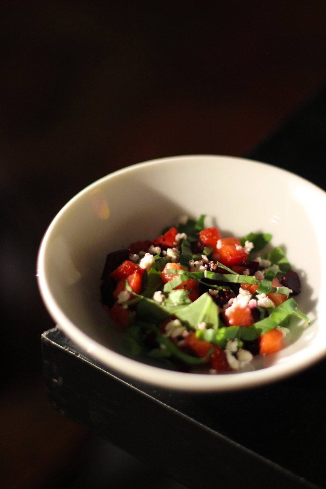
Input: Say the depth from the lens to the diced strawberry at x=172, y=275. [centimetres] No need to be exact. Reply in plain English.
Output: Depth: 33cm.
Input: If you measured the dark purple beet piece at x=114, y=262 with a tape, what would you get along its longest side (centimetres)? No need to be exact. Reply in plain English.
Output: My estimate is 2cm.
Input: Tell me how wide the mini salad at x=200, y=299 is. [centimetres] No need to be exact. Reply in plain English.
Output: About 9cm, judging by the image.
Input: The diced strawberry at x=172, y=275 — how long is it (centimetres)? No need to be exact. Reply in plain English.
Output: About 2cm, I think.
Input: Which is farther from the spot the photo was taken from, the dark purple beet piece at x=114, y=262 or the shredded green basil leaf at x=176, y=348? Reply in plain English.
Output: The farther one is the dark purple beet piece.
